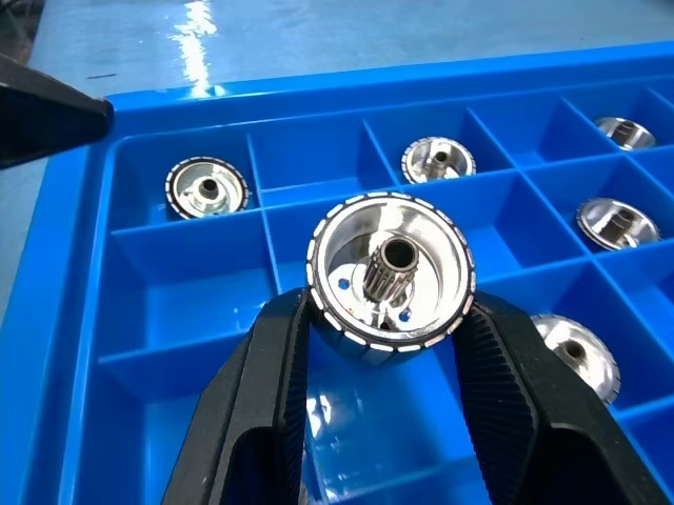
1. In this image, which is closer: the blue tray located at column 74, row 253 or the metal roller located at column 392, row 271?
Pretty sure it's the metal roller.
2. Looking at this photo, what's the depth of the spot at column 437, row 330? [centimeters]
Somewhere near 8.3 cm.
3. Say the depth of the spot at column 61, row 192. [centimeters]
Roughly 13.2 cm from the viewpoint.
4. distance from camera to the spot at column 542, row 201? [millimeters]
171 mm.
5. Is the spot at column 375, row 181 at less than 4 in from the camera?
No.
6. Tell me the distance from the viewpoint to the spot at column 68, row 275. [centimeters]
Close to 11.5 cm.
